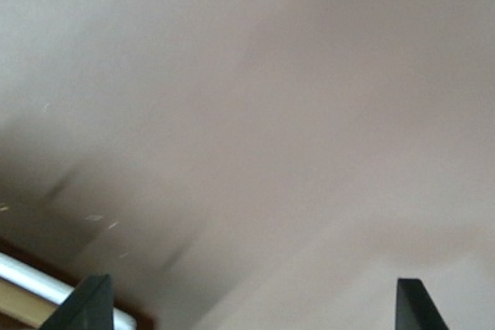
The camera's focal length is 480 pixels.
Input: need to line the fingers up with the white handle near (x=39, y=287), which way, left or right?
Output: left
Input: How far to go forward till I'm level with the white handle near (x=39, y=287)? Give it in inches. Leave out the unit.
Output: 9.8
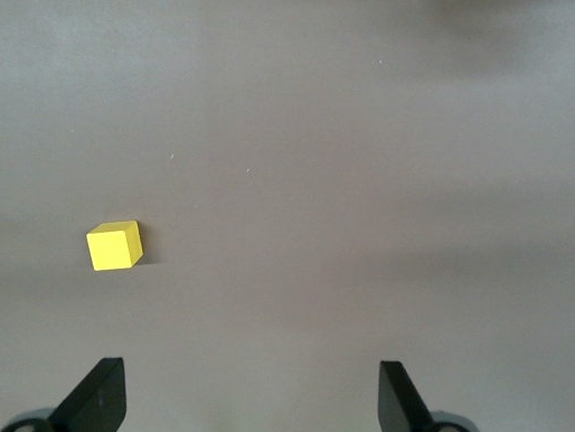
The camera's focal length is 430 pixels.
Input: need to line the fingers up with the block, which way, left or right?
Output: left
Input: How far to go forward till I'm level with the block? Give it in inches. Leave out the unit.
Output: 14.9
